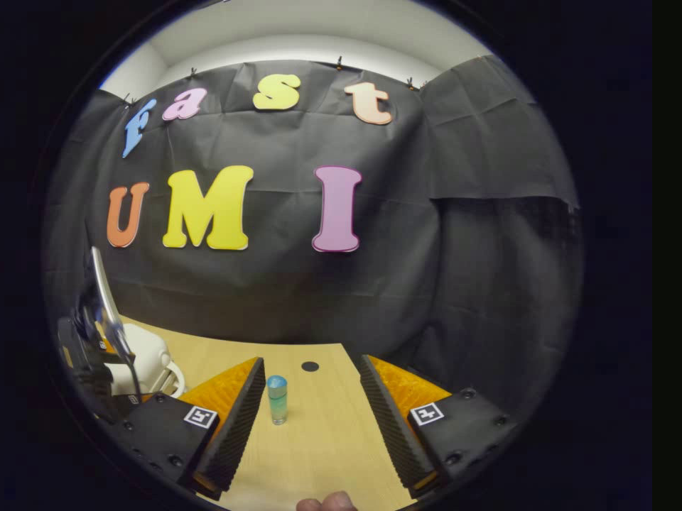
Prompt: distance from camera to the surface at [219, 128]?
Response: ~27.4 inches.

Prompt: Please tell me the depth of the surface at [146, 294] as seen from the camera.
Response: ~26.8 inches.

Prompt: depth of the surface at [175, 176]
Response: ~26.5 inches.

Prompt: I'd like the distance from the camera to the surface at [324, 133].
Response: ~31.5 inches.

